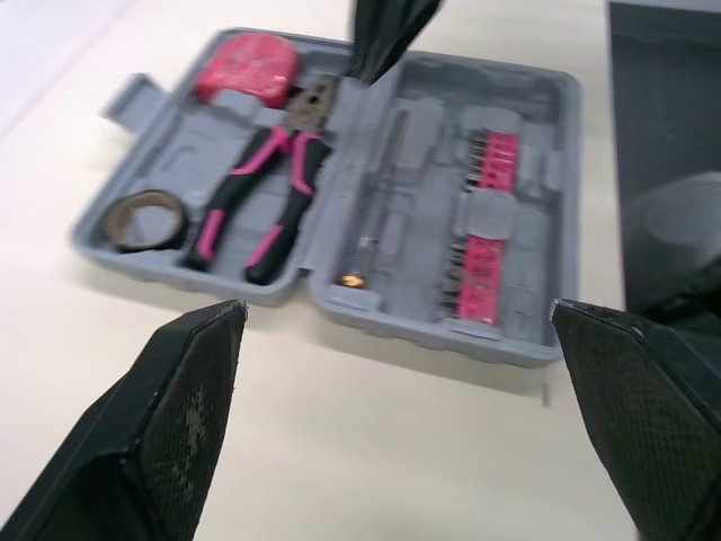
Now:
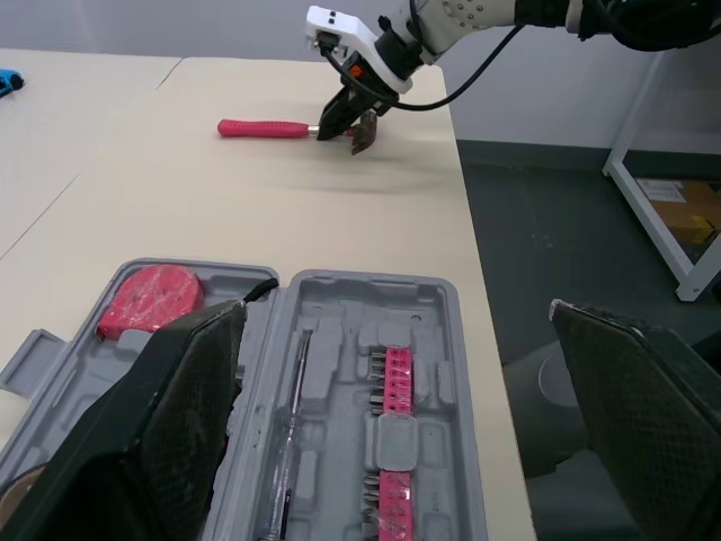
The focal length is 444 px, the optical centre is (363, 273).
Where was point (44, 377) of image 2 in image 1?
[147, 120]
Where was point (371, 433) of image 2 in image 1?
[463, 206]
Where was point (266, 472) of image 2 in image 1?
[352, 223]
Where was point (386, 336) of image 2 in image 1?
[493, 121]
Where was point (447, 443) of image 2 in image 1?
[544, 231]
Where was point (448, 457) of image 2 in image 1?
[543, 243]
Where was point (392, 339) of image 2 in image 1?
[499, 125]
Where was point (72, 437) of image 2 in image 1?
on the gripper
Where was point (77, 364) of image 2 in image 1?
[177, 115]
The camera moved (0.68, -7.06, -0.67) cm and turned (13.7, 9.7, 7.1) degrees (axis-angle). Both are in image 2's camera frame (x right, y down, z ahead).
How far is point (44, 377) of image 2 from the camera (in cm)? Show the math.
Same point in image 1: (147, 120)
Lens distortion: small
With the camera's turn undone = (147, 120) rotated by (-13.7, -9.7, -7.1) degrees = (46, 256)
Disparity in y = 256 - 377 = -121 px
Pixels from centre = 256 - 273 = -17 px
Depth = (focal length * move down - pixels from centre * move ahead) / disparity = (444 * (-7.06) - (-17) * (-0.67)) / (-121) = (-3134.64 - 11.39) / (-121) = -3146.03 / (-121) = 26.0 cm
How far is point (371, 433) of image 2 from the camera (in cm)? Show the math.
Same point in image 1: (463, 206)
Lens distortion: small
With the camera's turn undone = (463, 206) rotated by (-13.7, -9.7, -7.1) degrees = (383, 306)
Disparity in y = 306 - 433 = -127 px
Pixels from centre = 306 - 273 = 33 px
Depth = (focal length * move down - pixels from centre * move ahead) / disparity = (444 * (-7.06) - 33 * (-0.67)) / (-127) = (-3134.64 - (-22.11)) / (-127) = -3112.53 / (-127) = 24.5 cm
